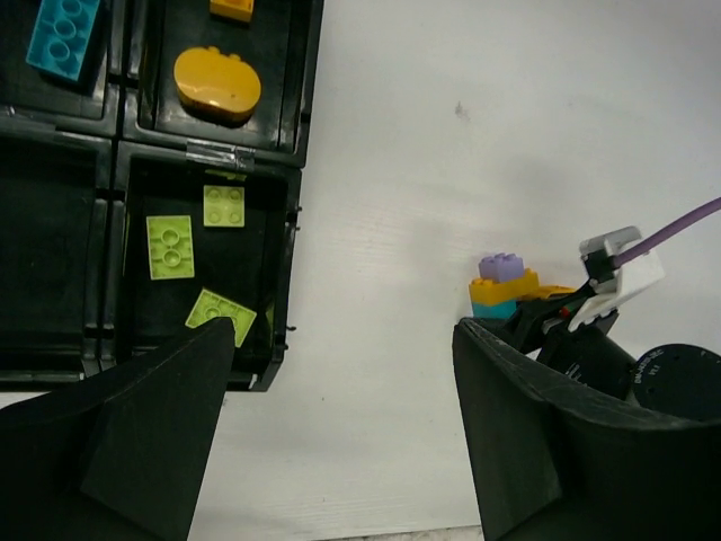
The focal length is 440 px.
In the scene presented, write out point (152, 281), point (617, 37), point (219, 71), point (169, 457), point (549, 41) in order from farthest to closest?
point (617, 37)
point (549, 41)
point (152, 281)
point (219, 71)
point (169, 457)

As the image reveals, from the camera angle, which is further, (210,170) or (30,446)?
(210,170)

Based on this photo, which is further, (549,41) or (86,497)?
(549,41)

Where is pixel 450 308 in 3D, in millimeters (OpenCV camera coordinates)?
(96, 31, 451)

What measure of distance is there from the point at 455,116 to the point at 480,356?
37.2 cm

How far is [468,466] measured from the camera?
1.567ft

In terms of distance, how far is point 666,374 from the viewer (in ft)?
0.839

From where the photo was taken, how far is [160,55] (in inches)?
13.28

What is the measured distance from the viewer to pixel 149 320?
353 mm

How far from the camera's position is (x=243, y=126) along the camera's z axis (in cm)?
36.5

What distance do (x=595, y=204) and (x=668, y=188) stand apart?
0.121 metres

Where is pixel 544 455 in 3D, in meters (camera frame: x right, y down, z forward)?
(0.033, 0.031, 0.075)

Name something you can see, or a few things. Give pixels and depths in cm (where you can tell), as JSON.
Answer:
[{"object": "orange brick", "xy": [231, 10]}, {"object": "black four-compartment tray", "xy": [299, 135], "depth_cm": 30.7}, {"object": "teal brick", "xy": [63, 34], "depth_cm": 29.9}]

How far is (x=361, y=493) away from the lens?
1.434 ft

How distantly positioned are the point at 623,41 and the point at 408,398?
0.468 meters

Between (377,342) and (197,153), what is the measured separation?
0.237 meters

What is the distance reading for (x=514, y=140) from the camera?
1.504 ft

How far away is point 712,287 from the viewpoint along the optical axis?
0.586 m
